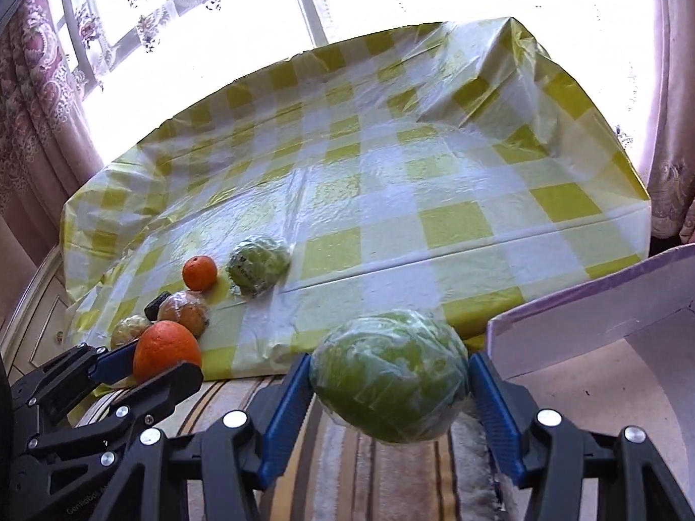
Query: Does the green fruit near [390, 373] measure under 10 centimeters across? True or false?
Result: true
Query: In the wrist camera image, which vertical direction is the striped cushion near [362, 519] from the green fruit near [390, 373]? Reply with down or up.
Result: down
